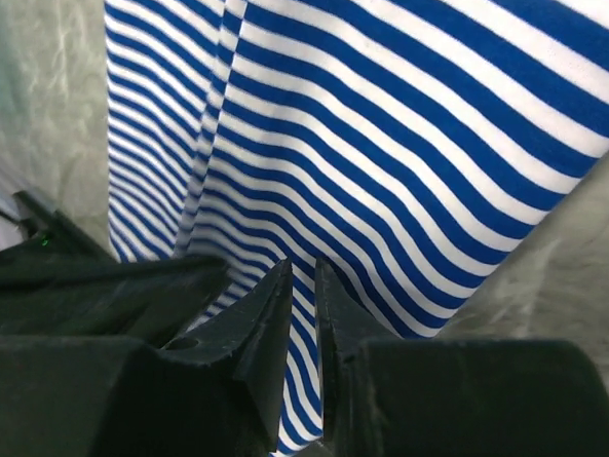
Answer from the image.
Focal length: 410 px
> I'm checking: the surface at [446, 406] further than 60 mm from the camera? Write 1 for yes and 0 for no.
0
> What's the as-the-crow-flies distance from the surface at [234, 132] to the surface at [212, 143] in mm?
The estimated distance from the surface at [212, 143] to the surface at [234, 132] is 16 mm.
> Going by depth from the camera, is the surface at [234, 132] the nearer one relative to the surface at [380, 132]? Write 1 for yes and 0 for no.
0
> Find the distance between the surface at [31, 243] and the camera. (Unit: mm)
The camera's distance to the surface at [31, 243] comes out to 356 mm.
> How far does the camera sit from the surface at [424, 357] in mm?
The surface at [424, 357] has a depth from the camera of 33 mm.
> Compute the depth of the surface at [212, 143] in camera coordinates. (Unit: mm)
Measured from the camera, the surface at [212, 143] is 153 mm away.
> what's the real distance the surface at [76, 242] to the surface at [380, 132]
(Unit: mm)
A string stretched from the surface at [76, 242] to the surface at [380, 132] would measure 319 mm.
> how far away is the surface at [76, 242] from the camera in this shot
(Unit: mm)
Measured from the camera, the surface at [76, 242] is 342 mm away.
